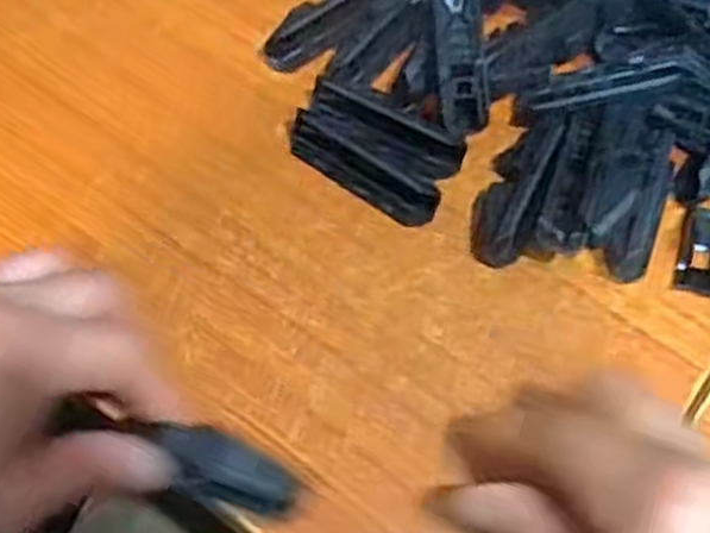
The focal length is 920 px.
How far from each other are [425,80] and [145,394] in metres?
0.190

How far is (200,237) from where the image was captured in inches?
15.34

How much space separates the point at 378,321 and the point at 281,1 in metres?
0.179

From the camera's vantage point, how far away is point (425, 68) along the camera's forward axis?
0.413 meters

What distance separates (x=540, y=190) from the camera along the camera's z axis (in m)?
0.384

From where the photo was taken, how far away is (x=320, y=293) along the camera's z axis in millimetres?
381

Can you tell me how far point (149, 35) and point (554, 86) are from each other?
0.194m

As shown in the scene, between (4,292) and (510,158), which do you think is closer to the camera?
(4,292)

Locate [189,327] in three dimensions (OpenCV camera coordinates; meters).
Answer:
(-0.066, 0.024, 0.368)

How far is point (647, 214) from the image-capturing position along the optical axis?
38.2cm

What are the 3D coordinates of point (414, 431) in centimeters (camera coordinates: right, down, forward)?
(2.3, 6.3, 35.2)

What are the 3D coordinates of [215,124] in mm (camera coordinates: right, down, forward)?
(-63, -65, 418)

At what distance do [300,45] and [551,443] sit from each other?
234 millimetres

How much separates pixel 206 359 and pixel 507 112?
0.596 ft

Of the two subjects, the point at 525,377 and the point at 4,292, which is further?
the point at 525,377

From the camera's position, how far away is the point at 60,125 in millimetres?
418

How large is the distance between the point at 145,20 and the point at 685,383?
0.299 m

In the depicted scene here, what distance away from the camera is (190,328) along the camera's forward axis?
368 millimetres

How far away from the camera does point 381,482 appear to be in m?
0.344

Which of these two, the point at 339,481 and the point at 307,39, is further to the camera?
the point at 307,39

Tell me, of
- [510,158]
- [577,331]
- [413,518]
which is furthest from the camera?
[510,158]

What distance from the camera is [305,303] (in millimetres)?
378

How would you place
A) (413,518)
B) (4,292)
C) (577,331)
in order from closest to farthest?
(4,292) → (413,518) → (577,331)
